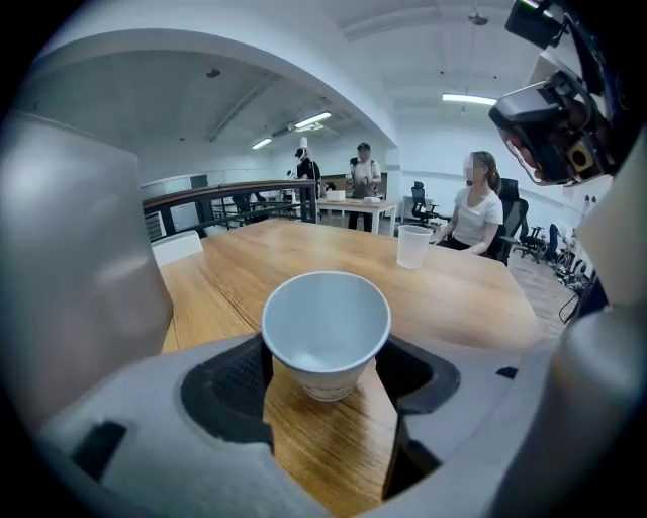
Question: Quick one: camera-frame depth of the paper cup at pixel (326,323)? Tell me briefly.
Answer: 107 mm from the camera.

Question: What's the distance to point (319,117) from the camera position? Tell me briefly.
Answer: Depth: 3012 mm.

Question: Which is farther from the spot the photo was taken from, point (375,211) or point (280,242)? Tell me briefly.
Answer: Point (375,211), by depth.

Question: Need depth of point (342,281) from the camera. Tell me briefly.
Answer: 103 mm from the camera.

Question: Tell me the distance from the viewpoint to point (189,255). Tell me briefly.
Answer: Somewhere near 390 mm.

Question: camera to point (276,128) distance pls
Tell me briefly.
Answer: Depth: 4106 mm.

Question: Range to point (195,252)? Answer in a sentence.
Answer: Its depth is about 407 mm.

